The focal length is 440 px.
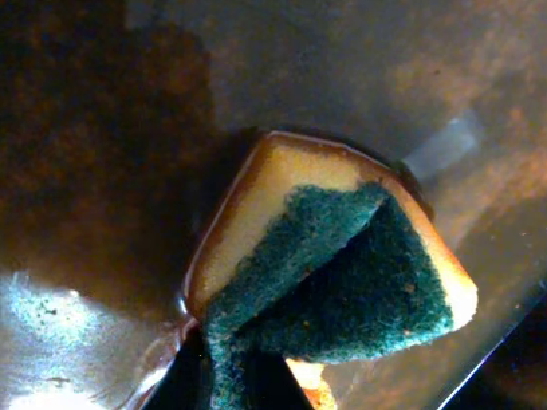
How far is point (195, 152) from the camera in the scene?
0.076 m

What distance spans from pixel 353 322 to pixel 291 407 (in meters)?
0.032

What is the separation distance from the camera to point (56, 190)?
0.229 feet

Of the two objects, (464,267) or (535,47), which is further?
(464,267)

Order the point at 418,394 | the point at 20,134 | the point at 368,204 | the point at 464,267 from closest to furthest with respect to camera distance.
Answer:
1. the point at 20,134
2. the point at 368,204
3. the point at 464,267
4. the point at 418,394

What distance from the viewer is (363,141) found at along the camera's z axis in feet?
0.295

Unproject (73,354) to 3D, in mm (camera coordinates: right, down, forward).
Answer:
(-43, 32, 90)

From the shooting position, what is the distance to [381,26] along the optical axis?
7.6 centimetres

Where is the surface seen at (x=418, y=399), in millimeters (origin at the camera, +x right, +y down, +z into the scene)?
(52, 70, 164)

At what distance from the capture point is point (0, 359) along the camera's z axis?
0.083 m

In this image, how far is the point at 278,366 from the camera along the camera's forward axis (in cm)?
7.5

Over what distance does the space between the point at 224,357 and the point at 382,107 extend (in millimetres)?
58

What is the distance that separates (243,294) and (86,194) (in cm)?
3.5

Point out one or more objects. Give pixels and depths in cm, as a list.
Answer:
- sponge (333, 263): 9.2 cm

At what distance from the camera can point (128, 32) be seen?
62mm

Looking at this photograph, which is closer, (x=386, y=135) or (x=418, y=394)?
(x=386, y=135)

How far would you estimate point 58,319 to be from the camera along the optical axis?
8.4 centimetres
